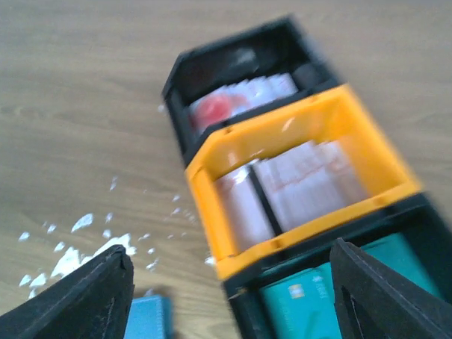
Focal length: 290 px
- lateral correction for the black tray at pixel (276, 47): right
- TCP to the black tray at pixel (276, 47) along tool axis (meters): 0.318
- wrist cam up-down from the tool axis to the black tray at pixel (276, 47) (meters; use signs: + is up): 0.038
